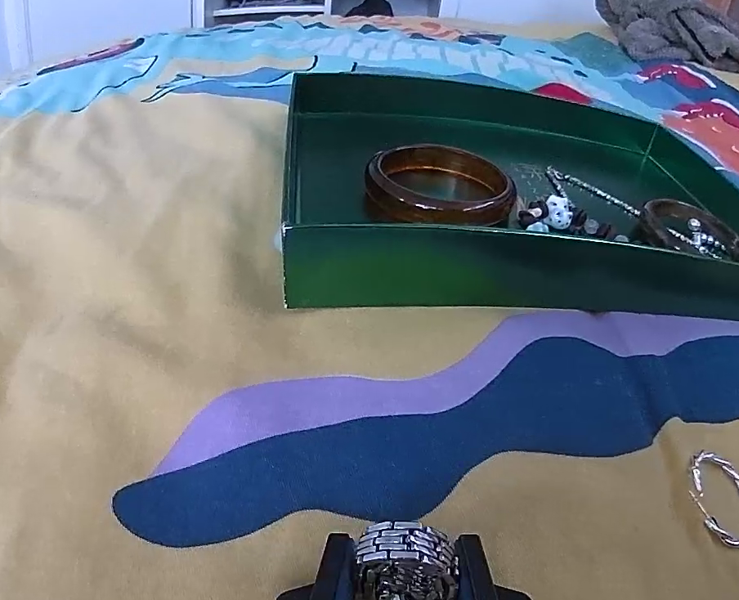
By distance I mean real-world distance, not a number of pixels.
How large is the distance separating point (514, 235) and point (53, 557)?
179 mm

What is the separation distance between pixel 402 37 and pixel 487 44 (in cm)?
13.2

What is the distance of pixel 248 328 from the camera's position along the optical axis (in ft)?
0.573

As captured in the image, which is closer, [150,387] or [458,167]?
[150,387]

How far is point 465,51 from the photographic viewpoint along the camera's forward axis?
0.635m

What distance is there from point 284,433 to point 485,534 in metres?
0.064

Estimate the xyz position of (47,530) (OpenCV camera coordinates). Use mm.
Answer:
(-95, 59, 112)

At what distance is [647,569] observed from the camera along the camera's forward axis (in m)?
0.111

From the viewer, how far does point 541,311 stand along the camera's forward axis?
0.629 ft

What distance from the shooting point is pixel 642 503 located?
12.8cm

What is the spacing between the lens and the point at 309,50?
22.06 inches

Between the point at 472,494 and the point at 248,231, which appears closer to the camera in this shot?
the point at 472,494

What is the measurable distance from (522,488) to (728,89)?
0.727 meters

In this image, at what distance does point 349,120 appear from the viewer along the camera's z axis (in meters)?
0.344

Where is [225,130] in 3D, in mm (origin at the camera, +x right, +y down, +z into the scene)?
(-96, -118, 319)

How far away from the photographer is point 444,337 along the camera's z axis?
0.576 feet

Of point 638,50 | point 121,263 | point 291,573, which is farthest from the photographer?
point 638,50

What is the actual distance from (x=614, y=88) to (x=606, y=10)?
0.445 metres

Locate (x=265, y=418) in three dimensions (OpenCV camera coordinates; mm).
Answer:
(-31, 34, 146)

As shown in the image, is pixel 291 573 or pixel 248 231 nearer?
pixel 291 573

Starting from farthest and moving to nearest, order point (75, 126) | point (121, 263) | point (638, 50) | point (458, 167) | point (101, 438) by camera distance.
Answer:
point (638, 50)
point (75, 126)
point (458, 167)
point (121, 263)
point (101, 438)

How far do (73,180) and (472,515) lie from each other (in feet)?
0.955

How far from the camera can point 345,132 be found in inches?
12.73
